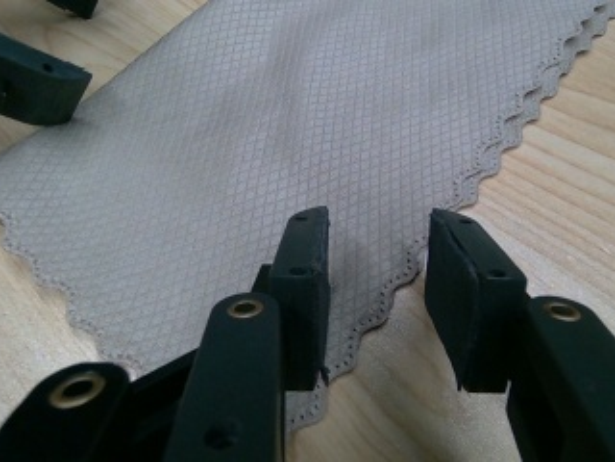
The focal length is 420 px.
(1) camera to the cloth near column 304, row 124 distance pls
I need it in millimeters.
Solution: 138
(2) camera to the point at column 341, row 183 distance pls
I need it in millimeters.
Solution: 127
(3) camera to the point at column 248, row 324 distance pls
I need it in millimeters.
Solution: 66
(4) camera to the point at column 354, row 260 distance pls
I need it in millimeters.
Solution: 116
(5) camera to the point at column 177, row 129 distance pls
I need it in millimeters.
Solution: 142
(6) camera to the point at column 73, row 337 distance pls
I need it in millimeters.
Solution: 114
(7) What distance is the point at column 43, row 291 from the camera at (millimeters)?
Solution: 121
